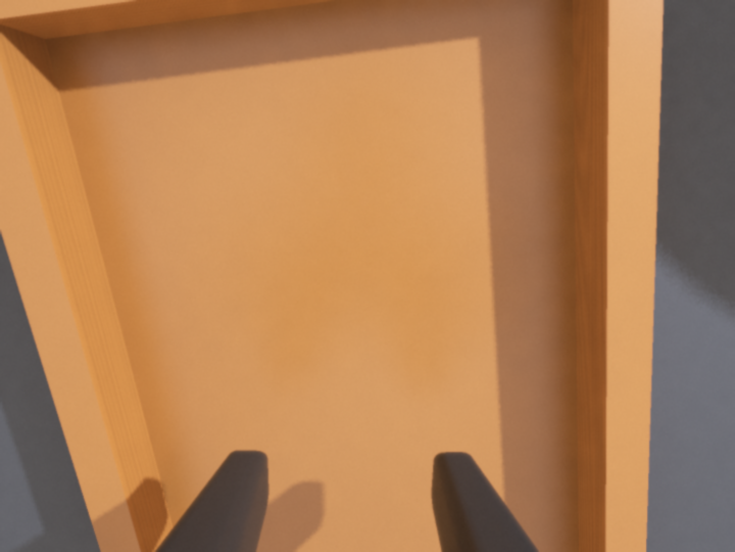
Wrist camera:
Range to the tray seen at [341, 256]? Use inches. roughly 3.7 in
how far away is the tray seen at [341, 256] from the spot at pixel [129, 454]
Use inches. roughly 2.3 in
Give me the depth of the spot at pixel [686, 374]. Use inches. roughly 4.1 in
